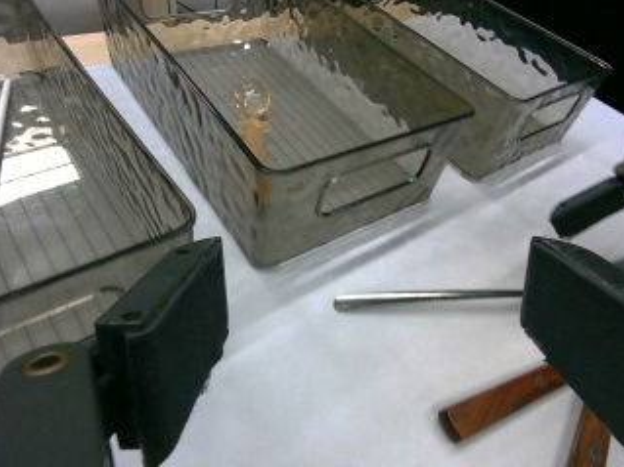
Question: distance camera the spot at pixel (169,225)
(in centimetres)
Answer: 20.2

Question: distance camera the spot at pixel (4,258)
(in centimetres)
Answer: 22.9

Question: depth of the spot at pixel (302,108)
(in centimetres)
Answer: 36.3

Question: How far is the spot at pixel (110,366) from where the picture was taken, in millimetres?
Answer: 67

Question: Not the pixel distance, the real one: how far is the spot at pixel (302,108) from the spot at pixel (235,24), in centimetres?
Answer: 12.4

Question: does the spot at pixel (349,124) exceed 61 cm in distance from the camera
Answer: No.

